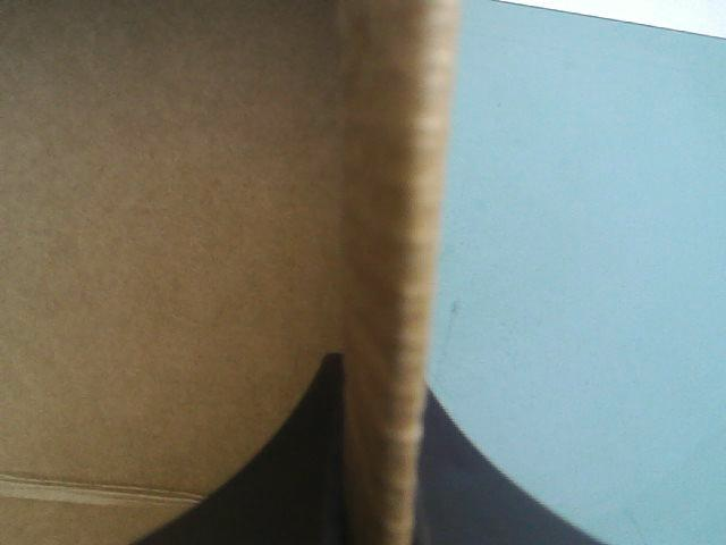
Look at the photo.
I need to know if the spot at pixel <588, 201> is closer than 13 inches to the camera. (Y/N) N.
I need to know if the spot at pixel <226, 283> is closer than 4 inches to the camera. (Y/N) N.
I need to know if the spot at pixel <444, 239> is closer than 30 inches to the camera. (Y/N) Y.
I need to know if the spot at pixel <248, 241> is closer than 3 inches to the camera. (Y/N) N.
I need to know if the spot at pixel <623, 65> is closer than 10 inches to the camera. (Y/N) N.
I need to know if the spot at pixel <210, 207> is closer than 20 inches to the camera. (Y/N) Y.
